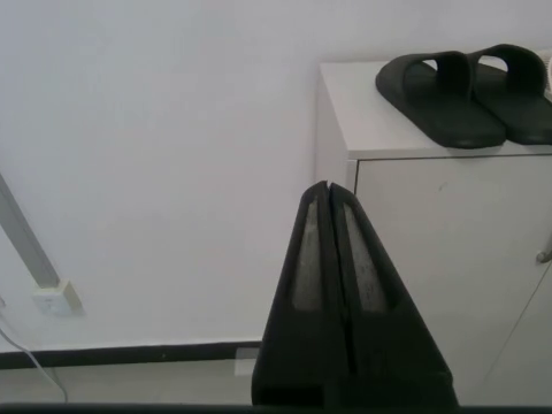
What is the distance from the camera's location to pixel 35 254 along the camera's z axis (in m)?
0.642

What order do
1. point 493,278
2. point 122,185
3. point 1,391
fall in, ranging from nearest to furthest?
point 493,278 → point 122,185 → point 1,391

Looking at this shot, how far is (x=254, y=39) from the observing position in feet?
1.552

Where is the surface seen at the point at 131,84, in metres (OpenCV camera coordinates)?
(-0.188, -0.159, 0.497)

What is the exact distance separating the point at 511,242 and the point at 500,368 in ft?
0.816

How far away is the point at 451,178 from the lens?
0.301m

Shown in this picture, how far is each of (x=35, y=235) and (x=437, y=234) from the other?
0.619 m

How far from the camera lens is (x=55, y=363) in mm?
819

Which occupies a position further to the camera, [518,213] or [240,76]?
[240,76]

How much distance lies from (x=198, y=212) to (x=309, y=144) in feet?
0.694

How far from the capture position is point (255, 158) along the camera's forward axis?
1.830 ft

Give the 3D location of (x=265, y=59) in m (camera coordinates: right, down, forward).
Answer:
(-0.015, -0.190, 0.485)

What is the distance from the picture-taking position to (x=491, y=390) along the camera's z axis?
52.4 cm

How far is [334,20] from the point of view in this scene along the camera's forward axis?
46.5 centimetres

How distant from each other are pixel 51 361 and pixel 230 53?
0.755 meters

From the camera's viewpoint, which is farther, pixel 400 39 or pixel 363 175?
pixel 400 39

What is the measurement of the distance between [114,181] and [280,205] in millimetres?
254

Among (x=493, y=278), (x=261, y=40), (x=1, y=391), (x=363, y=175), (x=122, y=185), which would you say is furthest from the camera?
(x=1, y=391)

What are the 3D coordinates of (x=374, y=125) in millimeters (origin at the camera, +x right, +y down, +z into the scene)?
(84, -69, 317)

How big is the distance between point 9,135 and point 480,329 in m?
0.667

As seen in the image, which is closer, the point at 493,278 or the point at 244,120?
the point at 493,278

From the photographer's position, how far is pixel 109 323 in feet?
2.508

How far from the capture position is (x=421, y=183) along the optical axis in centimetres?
30.2
